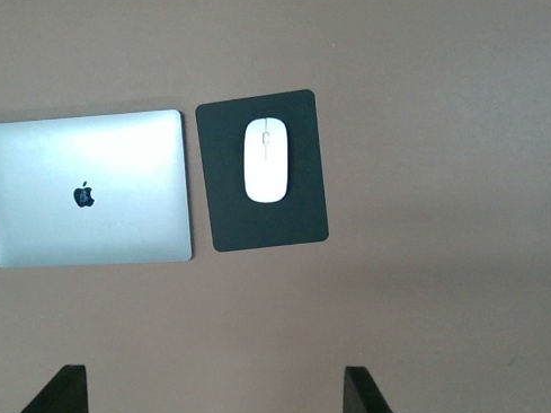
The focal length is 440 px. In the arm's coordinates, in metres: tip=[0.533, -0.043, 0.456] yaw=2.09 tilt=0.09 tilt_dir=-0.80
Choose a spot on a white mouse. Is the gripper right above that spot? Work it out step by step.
White mouse: pixel (267, 158)
Where the gripper would land: (264, 231)
Offset right in the picture ≈ 0.007 m
Offset up in the picture ≈ 0.102 m
Picture right, in the arm's axes = (cos(yaw), sin(yaw)) = (cos(2.09), sin(2.09)) = (-0.496, 0.868)
Picture up, in the arm's axes = (-sin(yaw), cos(yaw)) = (-0.868, -0.496)
Move = offset right × picture right + offset up × picture up = 0.007 × (-0.496, 0.868) + 0.102 × (-0.868, -0.496) = (-0.092, -0.045) m
Goal = tip + move = (0.533, -0.043) + (-0.092, -0.045) = (0.441, -0.088) m
Distance to move = √((-0.092)² + (-0.045)²) = 0.102 m
Lined up (within 0.02 m)? 0.102 ≥ 0.02, so no
